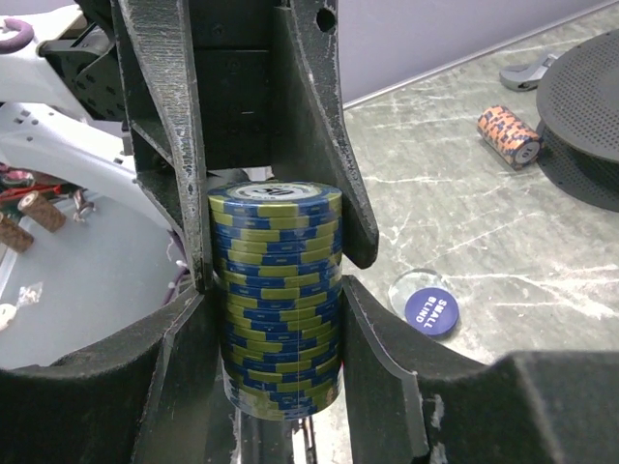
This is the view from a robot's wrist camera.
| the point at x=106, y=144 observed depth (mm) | 401 |
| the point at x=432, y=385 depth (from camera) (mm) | 47 |
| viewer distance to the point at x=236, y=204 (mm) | 109 |
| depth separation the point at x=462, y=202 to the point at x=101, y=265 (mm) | 158 |
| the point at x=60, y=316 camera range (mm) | 587 |
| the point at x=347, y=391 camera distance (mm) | 120 |
